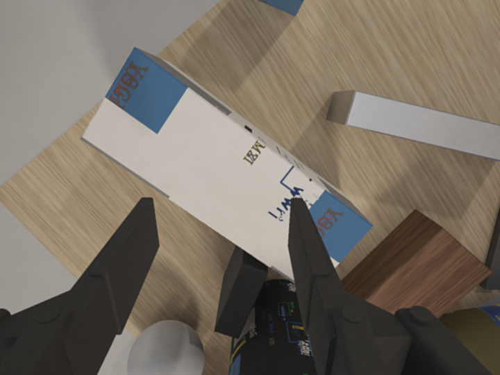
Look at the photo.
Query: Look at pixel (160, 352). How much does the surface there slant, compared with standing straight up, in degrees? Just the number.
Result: 36
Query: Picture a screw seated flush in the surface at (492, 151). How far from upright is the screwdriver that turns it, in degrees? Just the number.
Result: 0
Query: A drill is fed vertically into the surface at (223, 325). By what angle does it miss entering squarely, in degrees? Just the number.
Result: 0
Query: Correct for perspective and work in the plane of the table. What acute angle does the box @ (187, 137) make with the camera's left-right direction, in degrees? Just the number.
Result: 37
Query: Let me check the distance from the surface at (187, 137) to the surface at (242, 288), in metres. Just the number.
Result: 0.091
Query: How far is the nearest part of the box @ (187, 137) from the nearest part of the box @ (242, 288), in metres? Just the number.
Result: 0.005
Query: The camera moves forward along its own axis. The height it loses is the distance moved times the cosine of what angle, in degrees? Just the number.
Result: 16
